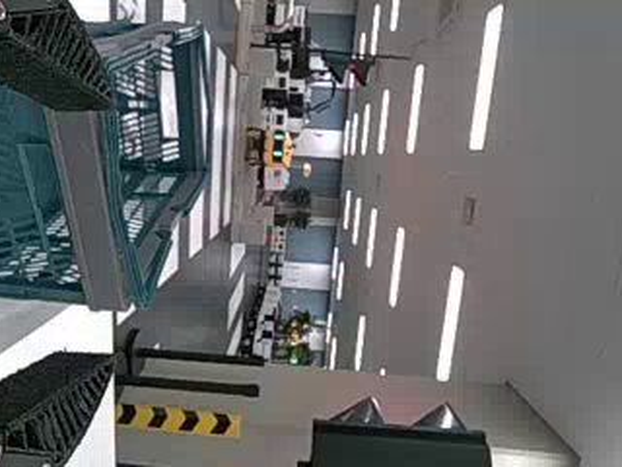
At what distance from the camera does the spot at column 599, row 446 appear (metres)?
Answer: 2.329 metres
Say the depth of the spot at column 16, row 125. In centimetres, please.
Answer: 26.7 centimetres
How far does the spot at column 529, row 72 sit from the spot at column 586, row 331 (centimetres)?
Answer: 193.2 centimetres
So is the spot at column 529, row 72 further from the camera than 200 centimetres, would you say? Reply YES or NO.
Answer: YES
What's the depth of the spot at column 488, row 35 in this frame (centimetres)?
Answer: 394.0 centimetres
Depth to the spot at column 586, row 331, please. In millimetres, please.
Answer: 2489 millimetres
